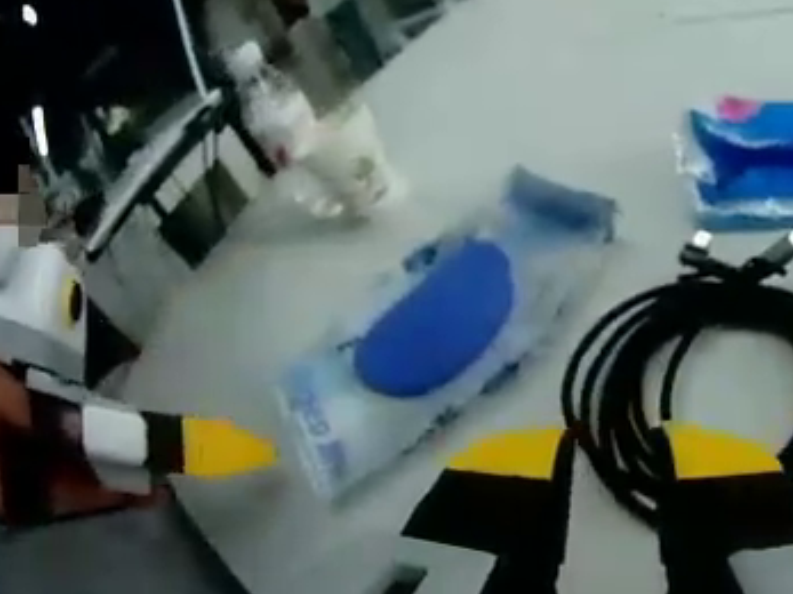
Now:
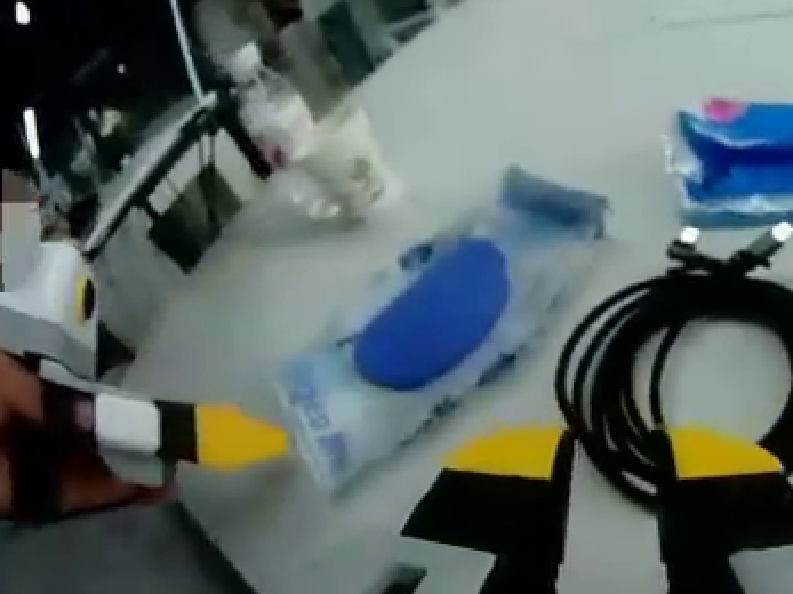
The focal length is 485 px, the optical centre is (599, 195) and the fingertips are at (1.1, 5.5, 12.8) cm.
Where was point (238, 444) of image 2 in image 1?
[227, 456]
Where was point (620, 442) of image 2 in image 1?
[629, 459]
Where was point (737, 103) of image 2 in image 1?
[750, 102]
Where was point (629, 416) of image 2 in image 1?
[638, 430]
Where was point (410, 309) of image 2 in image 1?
[412, 313]
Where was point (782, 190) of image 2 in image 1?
out of view
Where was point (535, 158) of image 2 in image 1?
[542, 157]
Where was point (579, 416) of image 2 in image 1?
[586, 432]
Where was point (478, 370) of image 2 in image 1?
[481, 379]
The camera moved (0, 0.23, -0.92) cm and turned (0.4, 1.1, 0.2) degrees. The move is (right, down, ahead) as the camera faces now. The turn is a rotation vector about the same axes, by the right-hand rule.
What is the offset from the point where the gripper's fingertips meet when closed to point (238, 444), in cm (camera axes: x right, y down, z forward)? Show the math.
Match in image 1: (227, 456)
Lens distortion: too large to triangulate
Depth: about 14.9 cm
Right of the camera: about -16.0 cm
Down from the camera: about 11.1 cm
Offset = (right, down, depth) - fingertips = (-16.0, 11.1, 14.9) - (1.1, 5.5, 12.8) = (-17.1, 5.6, 2.1) cm
Would the fingertips close on that exact spot? no
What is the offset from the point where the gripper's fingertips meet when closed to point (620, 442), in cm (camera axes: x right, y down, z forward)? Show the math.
Match in image 1: (629, 459)
Lens distortion: too large to triangulate
Depth: about 17.0 cm
Right of the camera: about 0.8 cm
Down from the camera: about 9.5 cm
Offset = (right, down, depth) - fingertips = (0.8, 9.5, 17.0) - (1.1, 5.5, 12.8) = (-0.3, 4.0, 4.2) cm
Would the fingertips close on that exact spot? no
